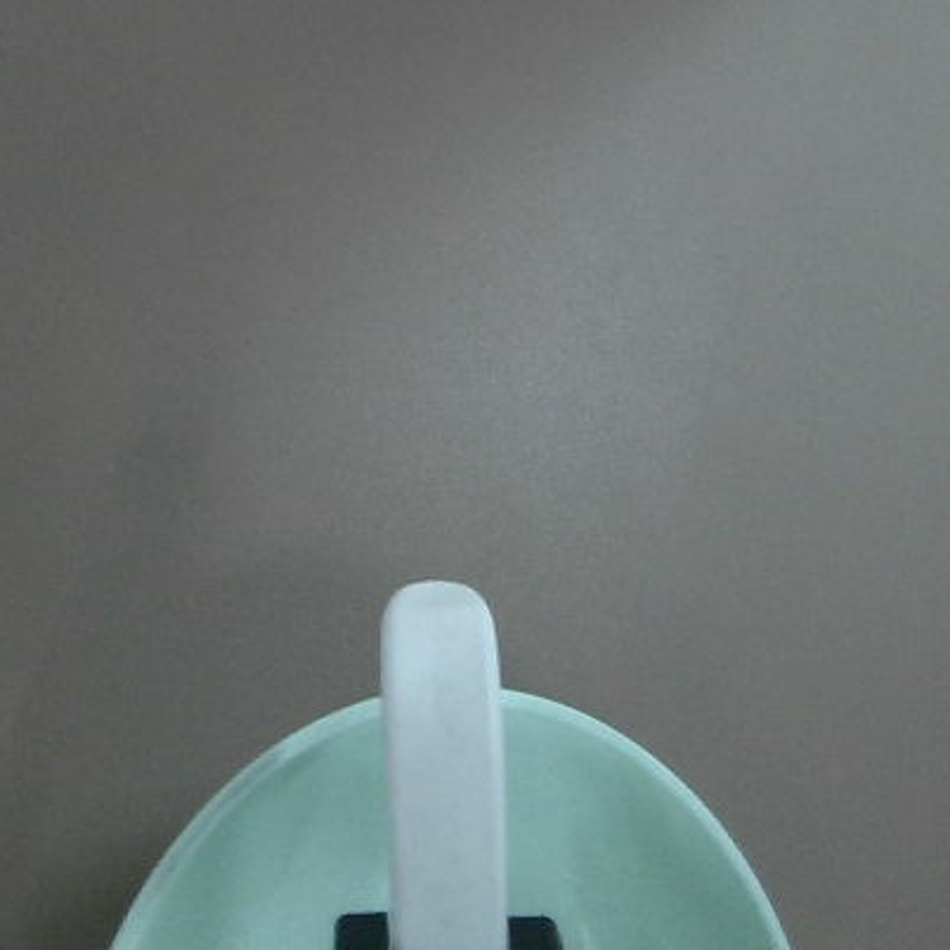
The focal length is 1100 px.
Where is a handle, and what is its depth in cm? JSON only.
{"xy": [440, 660], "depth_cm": 13.1}
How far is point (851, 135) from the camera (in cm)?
38.6
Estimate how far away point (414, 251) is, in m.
0.300
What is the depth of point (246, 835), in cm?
20.7
